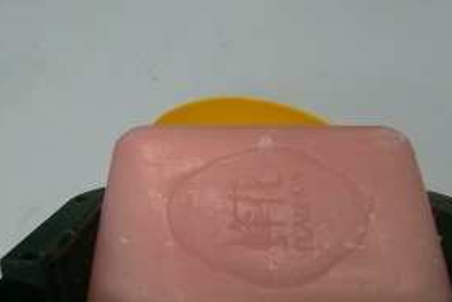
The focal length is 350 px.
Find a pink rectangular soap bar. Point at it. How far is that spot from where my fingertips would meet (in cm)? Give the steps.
Where the fingertips would meet: at (259, 220), depth ≈ 11.2 cm
Pink rectangular soap bar: at (270, 243), depth ≈ 7.4 cm
Forward = object depth - fingertip depth = 7.4 - 11.2 = -3.8 cm
Right of the fingertips ≈ -0.1 cm
Down from the fingertips ≈ 0.2 cm
Distance = sqrt(forward^2 + right^2 + down^2) = sqrt((-3.8)^2 + (-0.1)^2 + 0.2^2) = 3.8 cm
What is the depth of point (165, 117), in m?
0.205
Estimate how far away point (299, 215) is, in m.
0.077
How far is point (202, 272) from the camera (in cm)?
7.2
